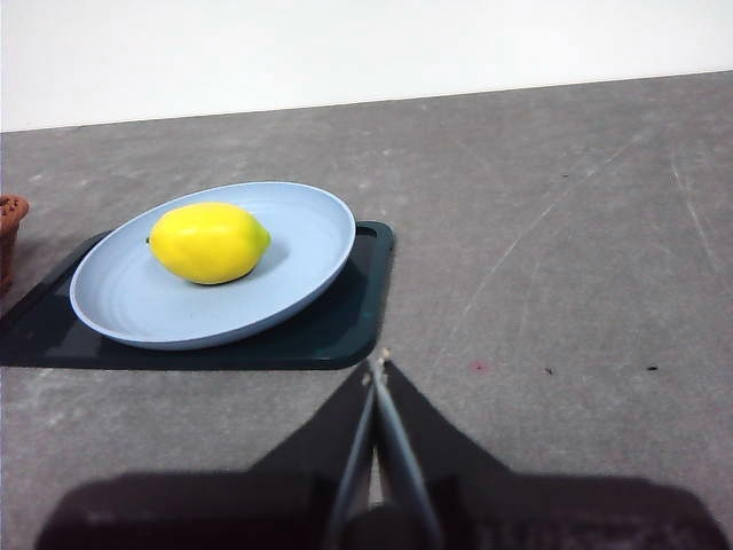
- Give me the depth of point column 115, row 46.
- 0.725 m
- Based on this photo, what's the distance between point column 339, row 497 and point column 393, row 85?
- 0.704 m
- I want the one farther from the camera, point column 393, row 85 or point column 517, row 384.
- Point column 393, row 85
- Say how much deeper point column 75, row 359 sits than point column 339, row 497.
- 0.247 m
